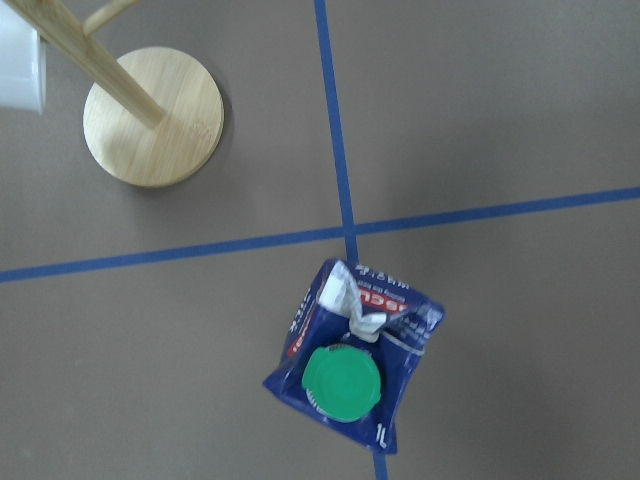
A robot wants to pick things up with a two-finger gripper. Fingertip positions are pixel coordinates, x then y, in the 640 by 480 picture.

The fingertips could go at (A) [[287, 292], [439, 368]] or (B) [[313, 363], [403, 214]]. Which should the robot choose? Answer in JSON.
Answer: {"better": "A", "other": "finger_hits_object"}

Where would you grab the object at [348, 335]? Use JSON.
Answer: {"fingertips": [[287, 321], [424, 381]]}

